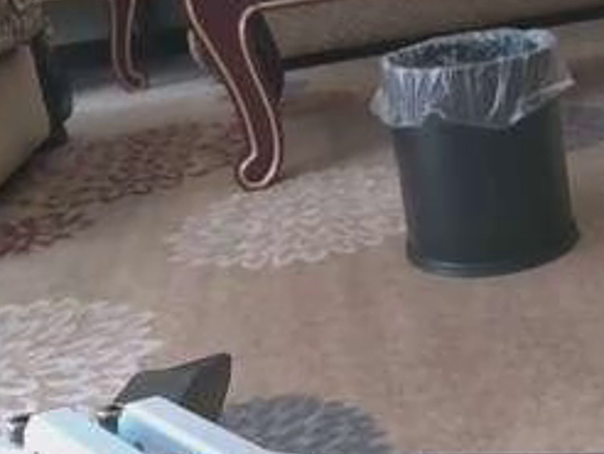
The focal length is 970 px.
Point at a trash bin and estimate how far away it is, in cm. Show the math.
Position in the image: (465, 101)
Edge pixels: (398, 164), (564, 143)
Span in the image = sqrt((564 - 398)^2 + (164 - 143)^2) = 167 px
Real span: about 20.2 cm
Distance from the camera = focal length * real span / span in the image = 970 * 20.2 / 167 = 117.3 cm
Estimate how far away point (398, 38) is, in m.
2.77
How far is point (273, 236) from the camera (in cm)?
143.2
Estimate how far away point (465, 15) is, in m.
2.79
